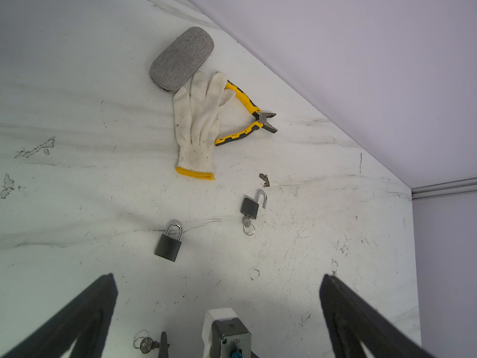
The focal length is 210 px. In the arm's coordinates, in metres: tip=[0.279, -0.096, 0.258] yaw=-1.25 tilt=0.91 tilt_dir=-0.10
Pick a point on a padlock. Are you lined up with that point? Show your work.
Padlock: at (169, 245)
Where the gripper would land if lowered straight down: (138, 262)
Error right in the picture ≈ 0.038 m
Error up in the picture ≈ 0.021 m
Picture right, in the arm's axes = (cos(yaw), sin(yaw)) = (cos(-1.25), sin(-1.25)) = (0.315, -0.949)
Picture up, in the arm's axes = (-sin(yaw), cos(yaw)) = (0.949, 0.315)
Move = error right × picture right + error up × picture up = 0.038 × (0.315, -0.949) + 0.021 × (0.949, 0.315) = (0.032, -0.029) m
Target = tip + move = (0.279, -0.096) + (0.032, -0.029) = (0.311, -0.125) m
Length of the move = √(0.032² + (-0.029)²) = 0.043 m
Lined up (within 0.02 m)? 0.043 ≥ 0.02, so no
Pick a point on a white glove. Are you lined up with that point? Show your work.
White glove: at (195, 107)
Where the gripper would land if lowered straight down: (138, 262)
Error right in the picture ≈ 0.069 m
Error up in the picture ≈ 0.250 m
Picture right, in the arm's axes = (cos(yaw), sin(yaw)) = (cos(-1.25), sin(-1.25)) = (0.315, -0.949)
Picture up, in the arm's axes = (-sin(yaw), cos(yaw)) = (0.949, 0.315)
Move = error right × picture right + error up × picture up = 0.069 × (0.315, -0.949) + 0.250 × (0.949, 0.315) = (0.259, 0.013) m
Target = tip + move = (0.279, -0.096) + (0.259, 0.013) = (0.538, -0.083) m
Length of the move = √(0.259² + 0.013²) = 0.259 m
Lined up (within 0.02 m)? 0.259 ≥ 0.02, so no
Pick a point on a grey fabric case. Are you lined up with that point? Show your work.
Grey fabric case: at (185, 54)
Where the gripper would land if lowered straight down: (138, 262)
Error right in the picture ≈ 0.035 m
Error up in the picture ≈ 0.324 m
Picture right, in the arm's axes = (cos(yaw), sin(yaw)) = (cos(-1.25), sin(-1.25)) = (0.315, -0.949)
Picture up, in the arm's axes = (-sin(yaw), cos(yaw)) = (0.949, 0.315)
Move = error right × picture right + error up × picture up = 0.035 × (0.315, -0.949) + 0.324 × (0.949, 0.315) = (0.319, 0.069) m
Target = tip + move = (0.279, -0.096) + (0.319, 0.069) = (0.598, -0.027) m
Length of the move = √(0.319² + 0.069²) = 0.326 m
Lined up (within 0.02 m)? 0.326 ≥ 0.02, so no
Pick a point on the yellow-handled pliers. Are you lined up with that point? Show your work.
Yellow-handled pliers: at (261, 116)
Where the gripper would land if lowered straight down: (138, 262)
Error right in the picture ≈ 0.218 m
Error up in the picture ≈ 0.270 m
Picture right, in the arm's axes = (cos(yaw), sin(yaw)) = (cos(-1.25), sin(-1.25)) = (0.315, -0.949)
Picture up, in the arm's axes = (-sin(yaw), cos(yaw)) = (0.949, 0.315)
Move = error right × picture right + error up × picture up = 0.218 × (0.315, -0.949) + 0.270 × (0.949, 0.315) = (0.325, -0.122) m
Target = tip + move = (0.279, -0.096) + (0.325, -0.122) = (0.604, -0.218) m
Length of the move = √(0.325² + (-0.122)²) = 0.347 m
Lined up (within 0.02 m)? 0.347 ≥ 0.02, so no
